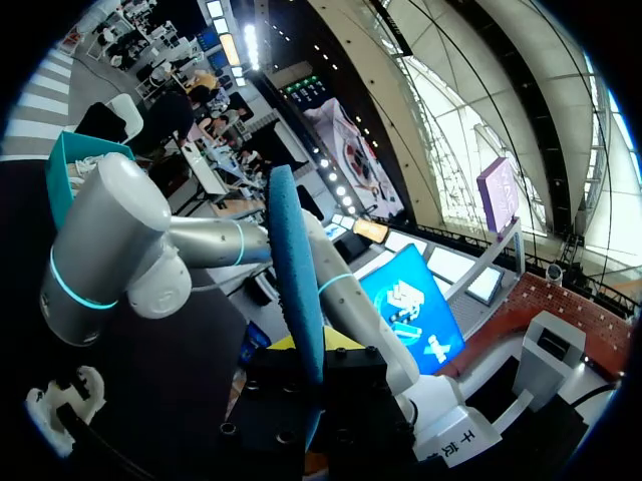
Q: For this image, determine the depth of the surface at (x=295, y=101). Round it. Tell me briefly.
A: The depth of the surface at (x=295, y=101) is 232 in.
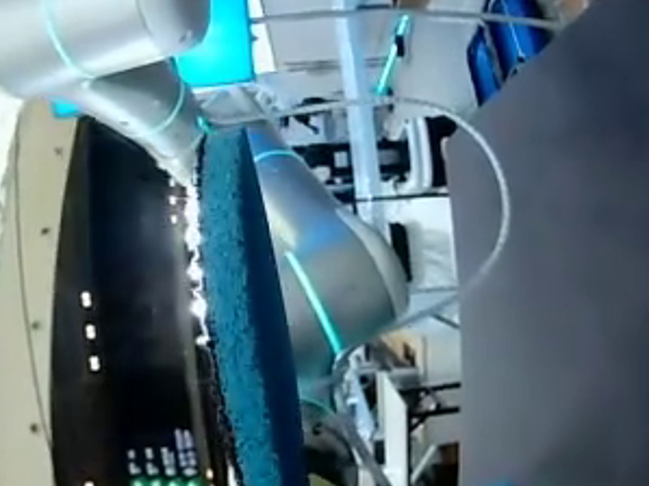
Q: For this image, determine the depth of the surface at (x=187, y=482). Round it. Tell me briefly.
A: The depth of the surface at (x=187, y=482) is 243 in.
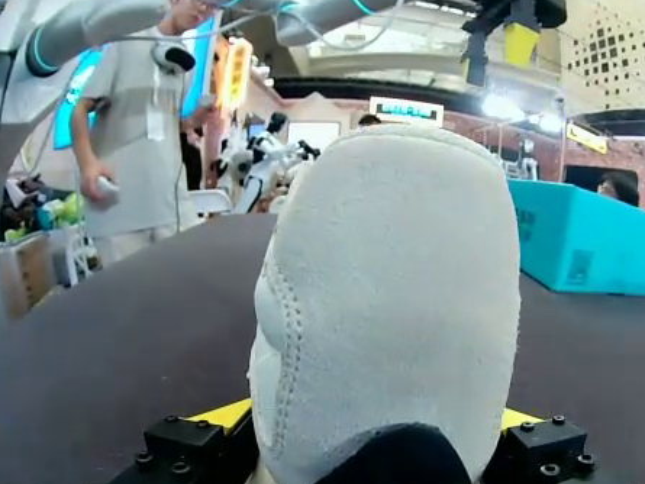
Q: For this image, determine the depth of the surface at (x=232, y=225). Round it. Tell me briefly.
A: The depth of the surface at (x=232, y=225) is 28 in.
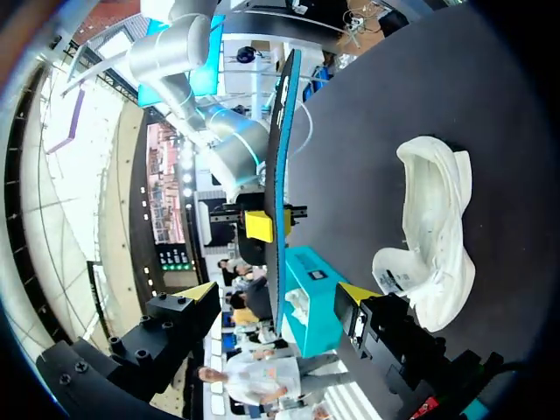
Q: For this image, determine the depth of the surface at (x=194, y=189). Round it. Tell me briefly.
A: The depth of the surface at (x=194, y=189) is 247 in.
